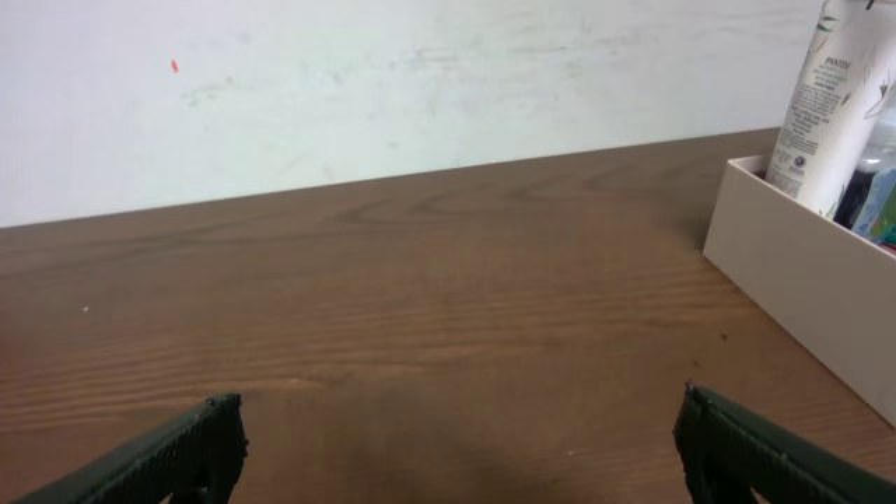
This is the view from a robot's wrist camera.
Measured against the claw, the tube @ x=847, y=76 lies right.
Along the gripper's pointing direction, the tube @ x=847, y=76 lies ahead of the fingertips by 9 in.
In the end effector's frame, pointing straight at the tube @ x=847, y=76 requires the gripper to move up.
